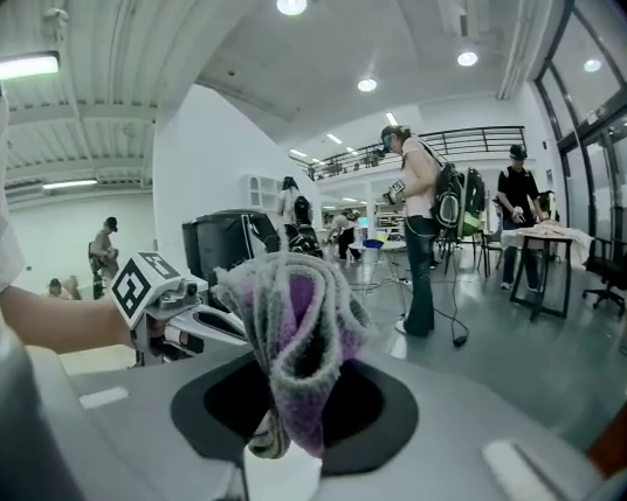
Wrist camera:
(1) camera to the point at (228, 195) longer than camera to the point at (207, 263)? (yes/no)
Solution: Yes.
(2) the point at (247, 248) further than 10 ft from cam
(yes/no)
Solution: No.
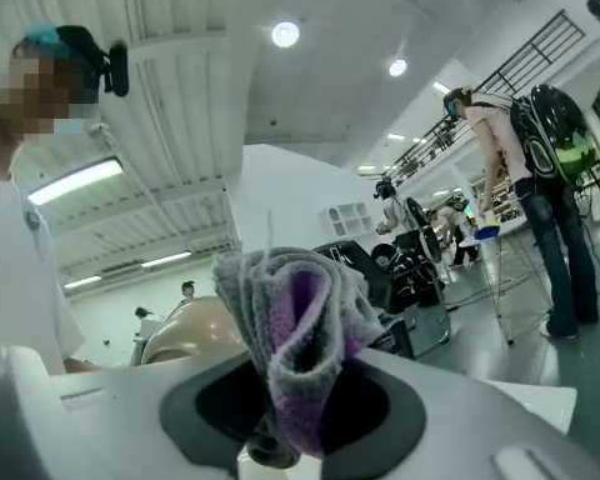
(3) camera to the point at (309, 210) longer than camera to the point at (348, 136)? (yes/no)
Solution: No.
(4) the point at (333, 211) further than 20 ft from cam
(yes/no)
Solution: No.
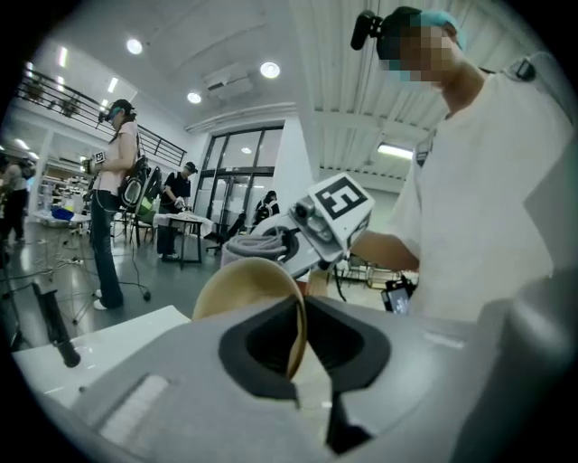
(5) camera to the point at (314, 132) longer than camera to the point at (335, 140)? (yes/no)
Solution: No.
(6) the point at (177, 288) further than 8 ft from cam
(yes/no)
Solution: No.
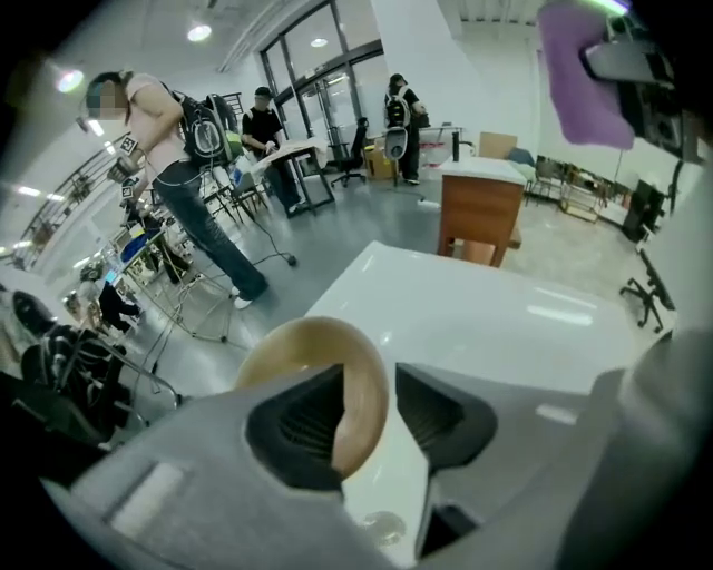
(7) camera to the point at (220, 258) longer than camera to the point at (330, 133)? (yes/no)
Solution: No.
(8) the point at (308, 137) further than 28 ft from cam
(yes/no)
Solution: No.
